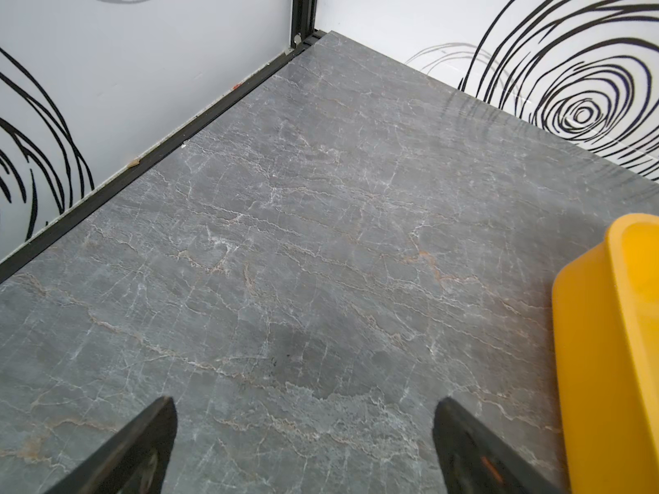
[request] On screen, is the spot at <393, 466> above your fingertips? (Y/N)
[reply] N
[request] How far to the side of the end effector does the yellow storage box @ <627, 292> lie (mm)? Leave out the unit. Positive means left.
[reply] -208
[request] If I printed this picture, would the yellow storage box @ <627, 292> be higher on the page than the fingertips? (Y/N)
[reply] Y
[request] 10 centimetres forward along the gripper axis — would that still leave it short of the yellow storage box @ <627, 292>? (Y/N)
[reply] N
